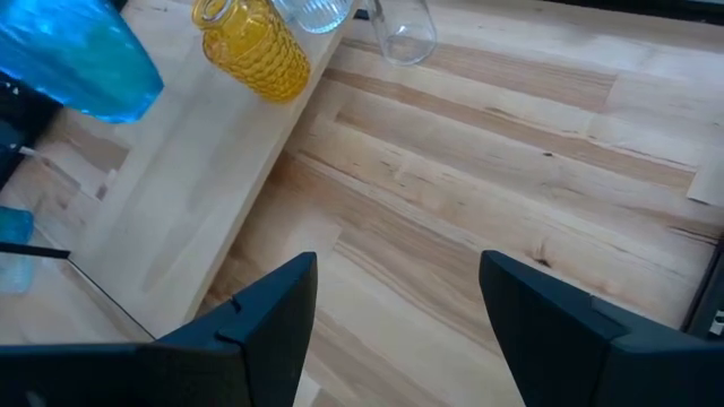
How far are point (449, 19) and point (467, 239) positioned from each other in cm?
23.3

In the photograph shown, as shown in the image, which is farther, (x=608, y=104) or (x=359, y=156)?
(x=359, y=156)

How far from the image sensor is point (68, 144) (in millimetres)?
566

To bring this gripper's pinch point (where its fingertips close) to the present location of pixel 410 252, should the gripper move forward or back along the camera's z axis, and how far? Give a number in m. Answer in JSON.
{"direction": "forward", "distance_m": 0.214}

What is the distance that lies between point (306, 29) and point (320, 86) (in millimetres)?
61

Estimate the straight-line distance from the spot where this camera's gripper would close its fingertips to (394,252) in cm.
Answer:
22.1

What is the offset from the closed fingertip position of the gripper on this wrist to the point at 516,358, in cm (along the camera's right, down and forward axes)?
(2.4, 1.8, -2.3)

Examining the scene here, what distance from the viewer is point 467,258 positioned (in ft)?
1.00

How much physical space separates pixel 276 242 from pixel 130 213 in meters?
0.17

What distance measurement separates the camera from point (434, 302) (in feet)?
1.00

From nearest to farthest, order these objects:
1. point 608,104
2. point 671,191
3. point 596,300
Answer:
point 596,300 → point 671,191 → point 608,104

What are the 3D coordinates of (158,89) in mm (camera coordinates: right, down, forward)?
(-164, -89, 283)

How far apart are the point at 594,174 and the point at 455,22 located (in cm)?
20.7

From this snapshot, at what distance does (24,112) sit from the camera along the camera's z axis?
0.58 m

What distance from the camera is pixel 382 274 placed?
12.86 inches

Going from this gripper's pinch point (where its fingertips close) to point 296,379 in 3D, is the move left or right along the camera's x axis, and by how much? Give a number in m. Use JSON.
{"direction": "left", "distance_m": 0.027}

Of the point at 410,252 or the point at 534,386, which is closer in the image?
the point at 534,386

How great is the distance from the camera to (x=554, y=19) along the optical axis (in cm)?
33.8

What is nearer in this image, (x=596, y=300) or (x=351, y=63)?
(x=596, y=300)

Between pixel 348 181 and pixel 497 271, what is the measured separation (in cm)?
28.0

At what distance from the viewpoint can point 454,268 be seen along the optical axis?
12.05 inches

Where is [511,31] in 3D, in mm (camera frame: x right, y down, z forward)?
(137, -167, 350)

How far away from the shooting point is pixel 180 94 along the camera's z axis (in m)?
0.43

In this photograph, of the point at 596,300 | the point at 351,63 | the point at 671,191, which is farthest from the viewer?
the point at 351,63

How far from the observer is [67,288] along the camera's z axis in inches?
18.41

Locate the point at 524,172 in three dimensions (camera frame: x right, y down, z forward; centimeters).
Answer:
(13.1, -2.7, 30.8)

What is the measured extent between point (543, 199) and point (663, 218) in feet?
0.27
